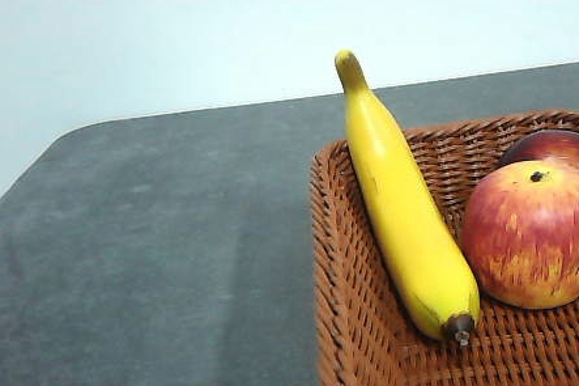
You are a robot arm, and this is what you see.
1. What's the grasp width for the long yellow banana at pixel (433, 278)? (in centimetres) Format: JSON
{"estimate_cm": 3.7}
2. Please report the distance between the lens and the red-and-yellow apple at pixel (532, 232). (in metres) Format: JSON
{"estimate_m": 0.279}
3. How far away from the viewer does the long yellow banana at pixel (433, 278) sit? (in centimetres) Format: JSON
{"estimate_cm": 27.5}
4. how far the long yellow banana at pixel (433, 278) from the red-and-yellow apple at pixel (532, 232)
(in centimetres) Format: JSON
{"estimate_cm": 5.2}
